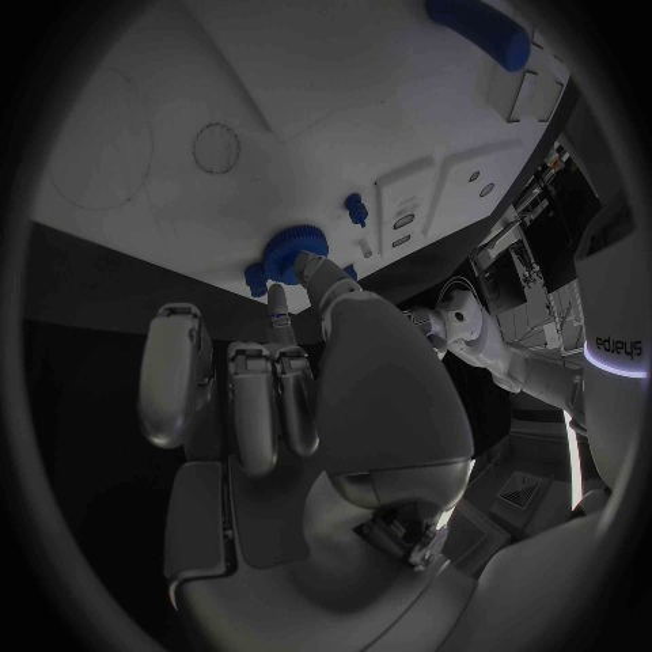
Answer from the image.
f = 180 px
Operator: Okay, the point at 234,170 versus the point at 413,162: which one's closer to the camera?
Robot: point at 234,170
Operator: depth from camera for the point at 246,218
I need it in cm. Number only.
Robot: 10.9
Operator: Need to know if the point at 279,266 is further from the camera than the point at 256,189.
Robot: Yes.
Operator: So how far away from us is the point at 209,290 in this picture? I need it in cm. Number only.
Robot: 16.1
